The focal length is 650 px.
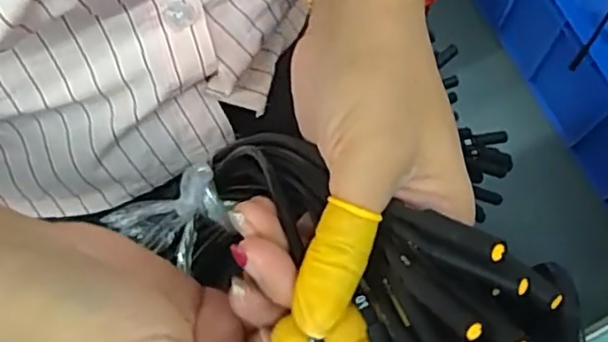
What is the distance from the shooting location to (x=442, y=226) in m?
0.213

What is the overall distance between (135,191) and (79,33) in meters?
0.103

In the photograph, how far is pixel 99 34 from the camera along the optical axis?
1.002ft

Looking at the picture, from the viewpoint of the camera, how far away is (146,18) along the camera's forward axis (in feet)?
1.017

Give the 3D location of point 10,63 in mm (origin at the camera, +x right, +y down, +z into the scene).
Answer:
(-128, -46, 300)

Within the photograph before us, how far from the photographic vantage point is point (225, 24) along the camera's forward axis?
0.327 meters

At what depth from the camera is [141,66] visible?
319 mm

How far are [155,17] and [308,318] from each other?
0.166 metres

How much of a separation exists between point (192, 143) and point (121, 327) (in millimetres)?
169

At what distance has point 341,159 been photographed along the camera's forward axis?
0.227 m

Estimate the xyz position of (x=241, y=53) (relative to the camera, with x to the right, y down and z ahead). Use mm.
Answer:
(-31, -58, 333)

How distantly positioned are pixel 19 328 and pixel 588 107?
788mm

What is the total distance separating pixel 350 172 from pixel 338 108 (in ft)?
0.075

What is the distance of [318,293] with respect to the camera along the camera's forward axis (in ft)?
0.734

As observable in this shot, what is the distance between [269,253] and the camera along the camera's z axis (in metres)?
0.233

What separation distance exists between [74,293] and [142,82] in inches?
5.20

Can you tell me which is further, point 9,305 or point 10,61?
point 10,61

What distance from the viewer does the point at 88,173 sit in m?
0.347

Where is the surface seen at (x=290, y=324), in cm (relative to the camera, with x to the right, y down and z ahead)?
(-0.4, 5.5, 23.2)
